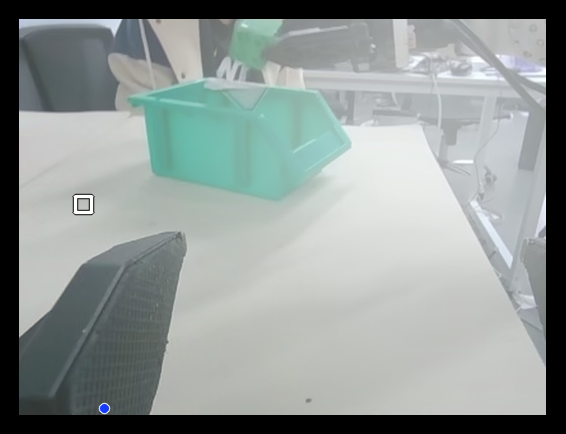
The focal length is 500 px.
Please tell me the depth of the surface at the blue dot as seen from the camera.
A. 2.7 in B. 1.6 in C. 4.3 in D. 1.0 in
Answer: A. 2.7 in
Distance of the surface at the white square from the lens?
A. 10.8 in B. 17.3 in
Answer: B. 17.3 in
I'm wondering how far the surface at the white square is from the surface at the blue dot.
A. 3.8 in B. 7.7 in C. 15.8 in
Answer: C. 15.8 in
